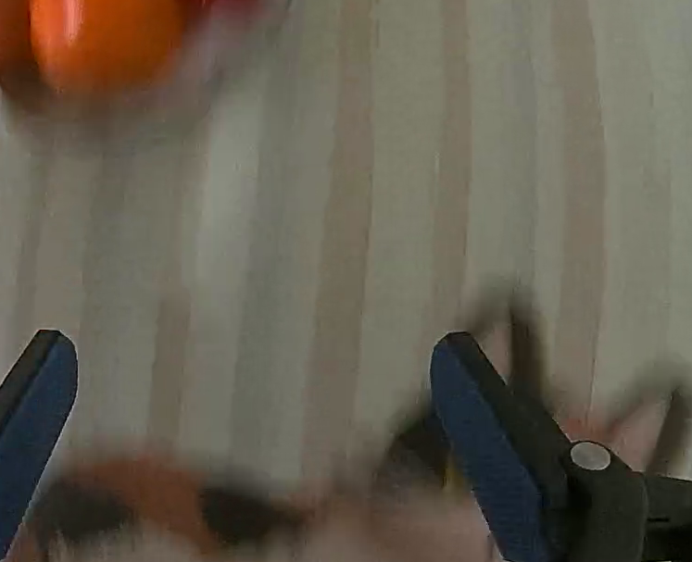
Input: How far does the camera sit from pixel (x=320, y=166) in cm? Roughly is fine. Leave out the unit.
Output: 19
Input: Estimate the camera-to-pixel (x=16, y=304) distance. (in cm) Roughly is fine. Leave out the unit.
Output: 21
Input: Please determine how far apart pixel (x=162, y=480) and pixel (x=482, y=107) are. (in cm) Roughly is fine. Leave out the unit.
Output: 17
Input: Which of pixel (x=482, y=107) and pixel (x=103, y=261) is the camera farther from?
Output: pixel (x=103, y=261)
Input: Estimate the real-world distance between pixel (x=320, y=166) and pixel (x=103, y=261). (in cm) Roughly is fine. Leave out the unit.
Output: 9
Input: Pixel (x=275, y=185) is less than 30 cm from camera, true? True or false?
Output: True
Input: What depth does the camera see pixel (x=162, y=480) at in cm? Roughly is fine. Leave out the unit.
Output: 20
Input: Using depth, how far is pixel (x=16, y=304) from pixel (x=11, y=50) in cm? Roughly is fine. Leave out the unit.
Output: 11
